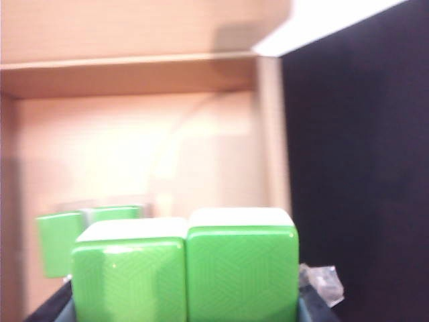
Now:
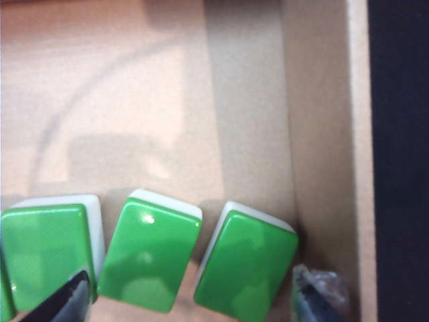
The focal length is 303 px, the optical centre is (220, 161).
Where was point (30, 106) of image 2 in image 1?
[101, 157]
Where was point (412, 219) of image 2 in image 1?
[343, 228]
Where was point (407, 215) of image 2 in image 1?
[338, 225]
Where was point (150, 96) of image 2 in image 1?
[169, 150]
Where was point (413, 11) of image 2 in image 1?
[326, 95]
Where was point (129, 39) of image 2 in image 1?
[157, 119]
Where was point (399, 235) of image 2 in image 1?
[335, 239]
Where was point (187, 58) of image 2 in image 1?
[190, 128]
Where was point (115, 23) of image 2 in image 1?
[150, 111]
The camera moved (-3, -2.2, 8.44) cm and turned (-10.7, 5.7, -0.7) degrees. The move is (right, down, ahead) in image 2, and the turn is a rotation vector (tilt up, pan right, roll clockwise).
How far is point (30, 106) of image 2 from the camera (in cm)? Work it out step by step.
In image 1: (101, 157)
Lens distortion: small
With the camera's turn undone = (101, 157) rotated by (10.7, -5.7, 0.7) degrees = (62, 96)
Disparity in x = 62 - 30 = 32 px
Pixels from centre = 62 - 220 = -158 px
Depth = (focal length * move right - pixels from centre * move ahead) / disparity = (303 * (-3) - (-158) * 8.44) / 32 = (-909 - (-1333.52)) / 32 = 424.52 / 32 = 13.3 cm
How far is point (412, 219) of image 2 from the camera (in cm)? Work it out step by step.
In image 1: (343, 228)
Lens distortion: small
With the camera's turn undone = (343, 228) rotated by (10.7, -5.7, 0.7) degrees = (306, 170)
Disparity in x = 306 - 412 = -106 px
Pixels from centre = 306 - 220 = 86 px
Depth = (focal length * move right - pixels from centre * move ahead) / disparity = (303 * (-3) - 86 * 8.44) / (-106) = (-909 - 725.84) / (-106) = -1634.84 / (-106) = 15.4 cm
